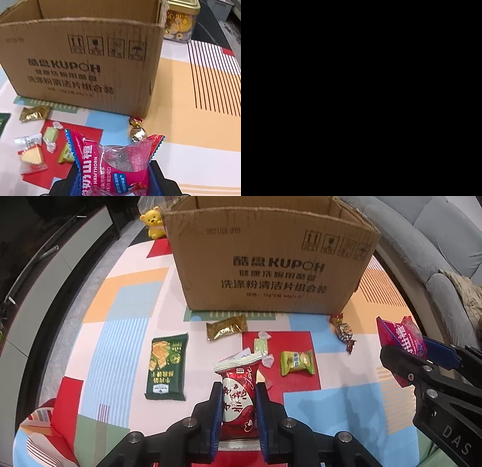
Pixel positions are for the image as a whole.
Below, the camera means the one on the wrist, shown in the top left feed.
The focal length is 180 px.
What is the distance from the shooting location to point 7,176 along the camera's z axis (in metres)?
0.20

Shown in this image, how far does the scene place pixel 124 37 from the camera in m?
0.16

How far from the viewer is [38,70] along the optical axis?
22.1 centimetres

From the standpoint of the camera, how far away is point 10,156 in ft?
0.73

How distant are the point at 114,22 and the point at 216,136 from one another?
219mm

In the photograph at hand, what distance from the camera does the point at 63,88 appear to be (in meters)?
0.24

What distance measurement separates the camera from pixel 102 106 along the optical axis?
25.6cm

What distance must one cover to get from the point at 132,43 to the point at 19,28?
129 mm

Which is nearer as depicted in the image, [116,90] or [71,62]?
[71,62]

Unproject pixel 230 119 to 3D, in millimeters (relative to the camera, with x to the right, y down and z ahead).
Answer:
(188, 32, 264)

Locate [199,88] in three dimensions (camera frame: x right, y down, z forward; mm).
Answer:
(144, -21, 306)

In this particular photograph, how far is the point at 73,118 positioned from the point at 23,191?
0.429 feet

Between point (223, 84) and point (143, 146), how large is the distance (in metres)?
0.28

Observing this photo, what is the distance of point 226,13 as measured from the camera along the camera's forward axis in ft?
4.22

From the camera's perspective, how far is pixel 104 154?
105mm

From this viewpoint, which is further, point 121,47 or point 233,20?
point 233,20

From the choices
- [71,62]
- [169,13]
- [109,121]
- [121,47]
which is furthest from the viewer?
[169,13]

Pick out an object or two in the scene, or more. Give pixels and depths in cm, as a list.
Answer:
- pink hawthorn packet (115, 167): 9.8 cm
